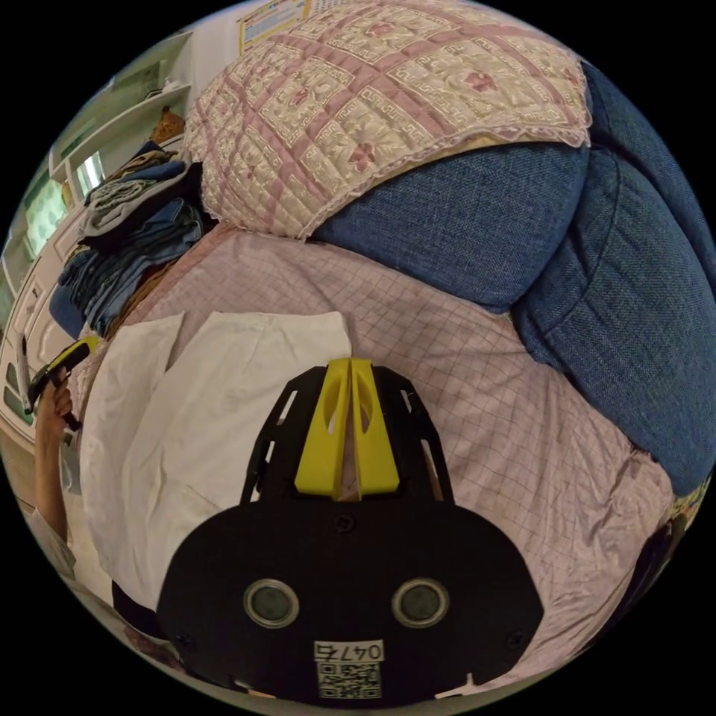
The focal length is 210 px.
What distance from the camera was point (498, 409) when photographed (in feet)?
0.854

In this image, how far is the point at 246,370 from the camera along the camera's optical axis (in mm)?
296

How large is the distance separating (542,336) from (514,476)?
8.92 inches

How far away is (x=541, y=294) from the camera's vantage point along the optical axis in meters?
0.254

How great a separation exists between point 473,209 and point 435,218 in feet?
0.183

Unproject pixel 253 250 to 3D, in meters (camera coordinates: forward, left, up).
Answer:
(0.426, 0.259, 0.274)

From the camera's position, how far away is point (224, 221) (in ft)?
1.552

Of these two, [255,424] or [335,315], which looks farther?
[335,315]

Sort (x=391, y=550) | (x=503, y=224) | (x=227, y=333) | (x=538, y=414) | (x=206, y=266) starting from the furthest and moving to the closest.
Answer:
(x=206, y=266)
(x=227, y=333)
(x=538, y=414)
(x=503, y=224)
(x=391, y=550)

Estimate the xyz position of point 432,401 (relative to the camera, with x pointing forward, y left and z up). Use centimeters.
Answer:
(26.9, -9.4, -4.8)

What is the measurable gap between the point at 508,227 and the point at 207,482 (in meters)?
0.539

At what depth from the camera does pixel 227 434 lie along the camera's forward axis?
0.828ft

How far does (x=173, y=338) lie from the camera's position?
332mm

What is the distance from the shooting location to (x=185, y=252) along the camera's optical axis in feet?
1.489

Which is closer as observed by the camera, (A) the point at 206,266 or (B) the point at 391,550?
(B) the point at 391,550

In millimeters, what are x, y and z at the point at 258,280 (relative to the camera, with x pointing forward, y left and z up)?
(381, 211, 174)

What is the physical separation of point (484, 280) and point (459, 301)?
0.061 m

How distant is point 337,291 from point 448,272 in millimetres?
190

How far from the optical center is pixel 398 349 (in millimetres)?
305

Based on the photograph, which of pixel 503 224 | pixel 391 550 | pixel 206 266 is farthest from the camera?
pixel 206 266

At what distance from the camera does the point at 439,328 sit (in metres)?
0.319

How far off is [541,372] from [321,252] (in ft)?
1.562
